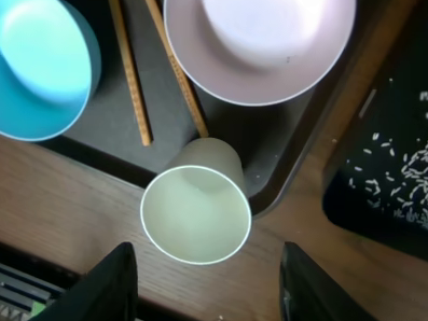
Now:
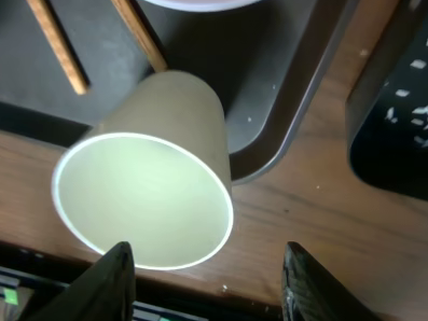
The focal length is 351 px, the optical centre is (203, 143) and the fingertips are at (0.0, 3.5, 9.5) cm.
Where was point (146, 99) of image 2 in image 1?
[201, 152]
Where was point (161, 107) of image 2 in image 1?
[211, 157]
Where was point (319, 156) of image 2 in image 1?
[301, 208]
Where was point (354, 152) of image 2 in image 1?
[325, 200]
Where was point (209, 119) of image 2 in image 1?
[236, 169]
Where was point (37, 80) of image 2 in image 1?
[116, 134]
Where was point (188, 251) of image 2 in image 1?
[215, 251]
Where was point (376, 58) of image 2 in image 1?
[342, 144]
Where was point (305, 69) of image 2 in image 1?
[297, 146]
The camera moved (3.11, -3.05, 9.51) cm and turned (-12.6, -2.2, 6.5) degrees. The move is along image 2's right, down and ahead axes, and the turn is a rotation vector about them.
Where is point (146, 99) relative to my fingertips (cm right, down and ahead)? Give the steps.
In image 1: (201, 152)
Lens distortion: small
Without the rotation = (201, 152) rotated by (12.6, 2.2, -6.5) degrees = (211, 73)
Parallax in x = 211 - 146 = 65 px
Pixels from centre = 211 - 203 = 8 px
Depth = (focal length * move right - pixels from centre * move ahead) / parallax = (351 * 3.11 - 8 * 9.51) / 65 = (1091.61 - 76.08) / 65 = 1015.53 / 65 = 15.6 cm
Right of the camera = (x - centre x) * depth / focal length = (146 - 203) * 15.6 / 351 = -2.5 cm
Down from the camera = (y - centre y) * depth / focal length = (99 - 143) * 15.6 / 351 = -2.0 cm
From the fingertips = (right, down, depth) - fingertips = (-2.5, -2.0, 15.6) - (0.0, 3.5, 9.5) = (-2.5, -5.5, 6.1) cm
Is that point where the fingertips would close? no
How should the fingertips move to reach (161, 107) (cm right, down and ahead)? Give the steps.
In image 1: (211, 157)
Lens distortion: small
Without the rotation = (211, 157) rotated by (12.6, 2.2, -6.5) degrees = (222, 77)
Parallax in x = 222 - 161 = 61 px
Pixels from centre = 222 - 203 = 19 px
Depth = (focal length * move right - pixels from centre * move ahead) / parallax = (351 * 3.11 - 19 * 9.51) / 61 = (1091.61 - 180.69) / 61 = 910.92 / 61 = 14.9 cm
Right of the camera = (x - centre x) * depth / focal length = (161 - 203) * 14.9 / 351 = -1.8 cm
Down from the camera = (y - centre y) * depth / focal length = (107 - 143) * 14.9 / 351 = -1.5 cm
From the fingertips = (right, down, depth) - fingertips = (-1.8, -1.5, 14.9) - (0.0, 3.5, 9.5) = (-1.8, -5.0, 5.4) cm
Is that point where the fingertips would close? no
